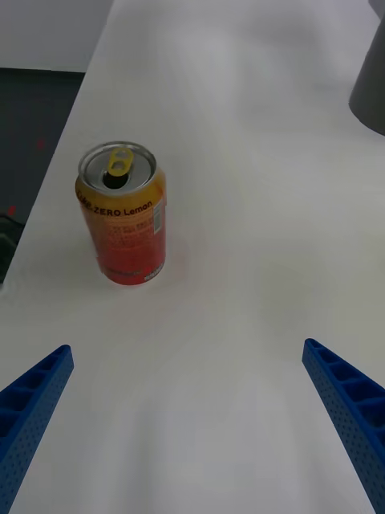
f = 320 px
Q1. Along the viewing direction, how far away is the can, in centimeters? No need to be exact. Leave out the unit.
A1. 22

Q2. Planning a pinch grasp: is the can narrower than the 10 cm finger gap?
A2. Yep.

